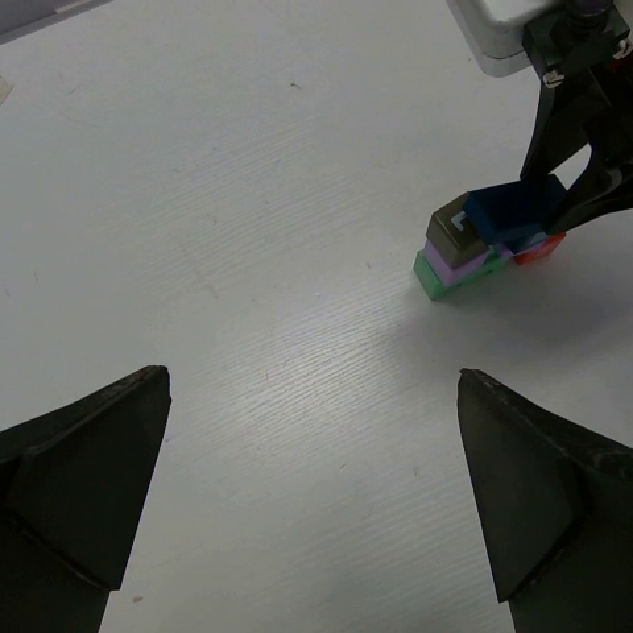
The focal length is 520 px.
Question: Tell me the sideways distance I'd have to cover to line up with the red block at [530, 253]. Answer in inches. Tell me briefly.
Answer: Just about 5.8 in right.

Question: Fingertips to the lilac block at [446, 273], what's the distance, in inches? Tell me briefly.
Answer: 8.1 in, roughly.

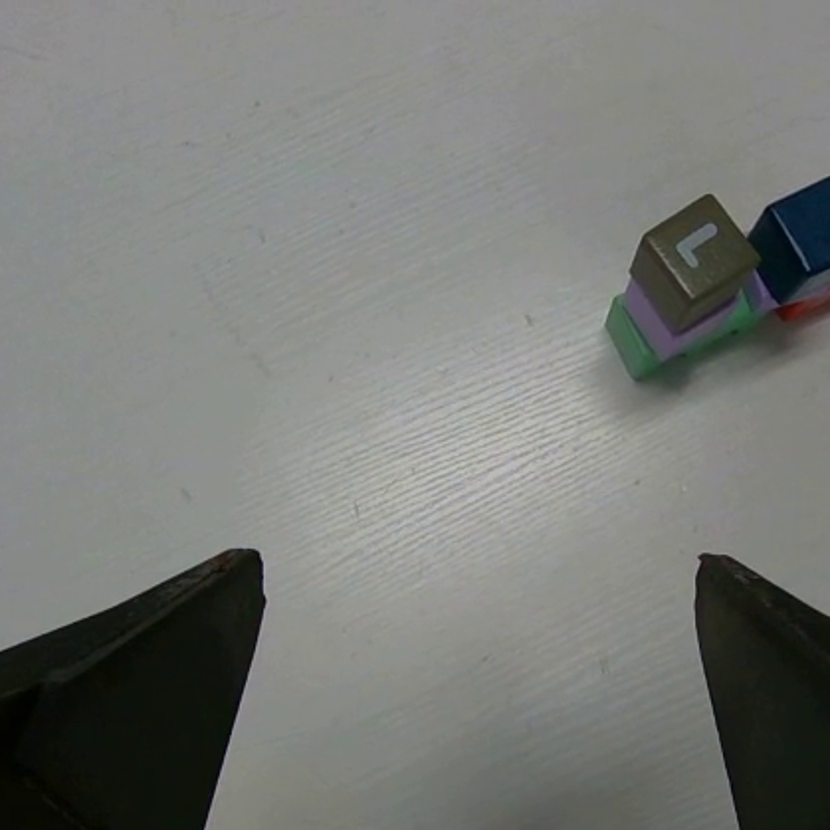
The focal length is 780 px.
Question: Tell me the sideways distance I'd have to cover to line up with the green block at [642, 365]. Answer in inches. Tell me briefly.
Answer: Just about 2.4 in right.

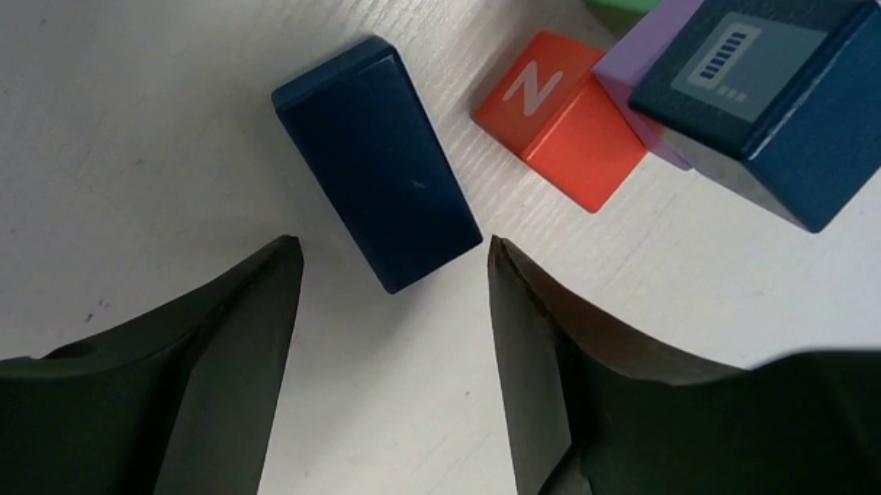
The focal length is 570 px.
Question: Tell me the sideways distance I'd have to cover to line up with the blue brick at [353, 116]. Answer in inches. Tell me briefly.
Answer: Just about 0.3 in left.

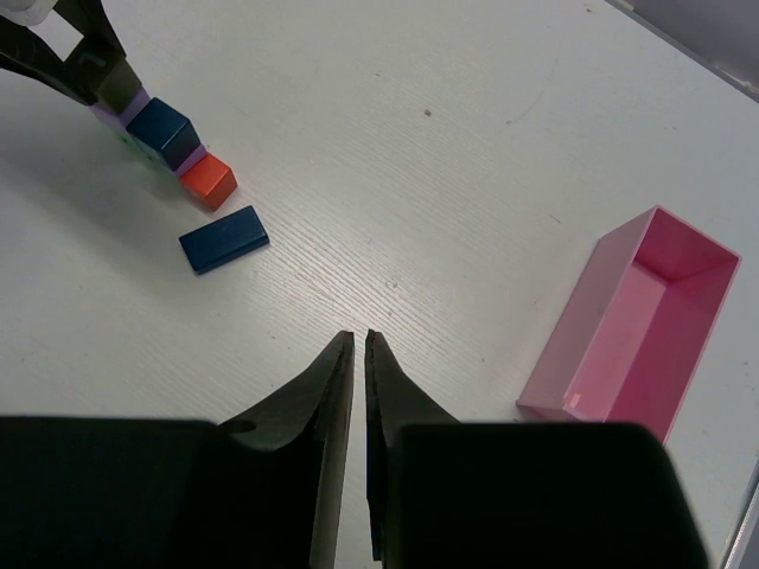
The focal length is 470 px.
Question: Tell me the sideways distance I'd have to cover to line up with the pink box at [625, 346]. Answer in inches. Tell me briefly.
Answer: Just about 8.2 in right.

